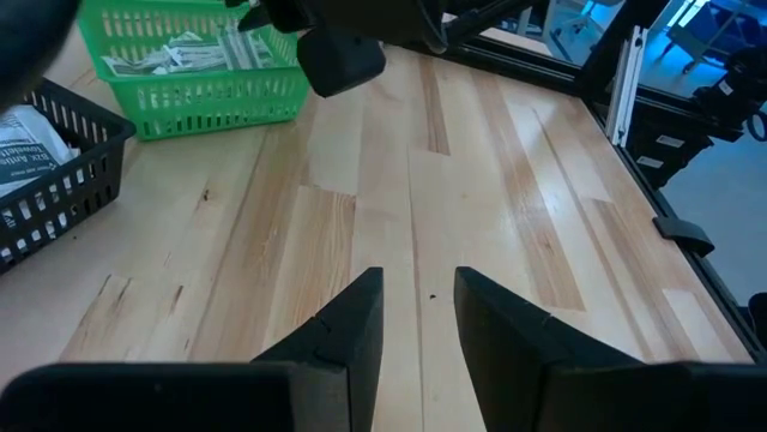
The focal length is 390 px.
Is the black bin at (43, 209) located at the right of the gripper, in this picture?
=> no
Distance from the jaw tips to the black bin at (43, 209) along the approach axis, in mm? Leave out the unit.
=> 82
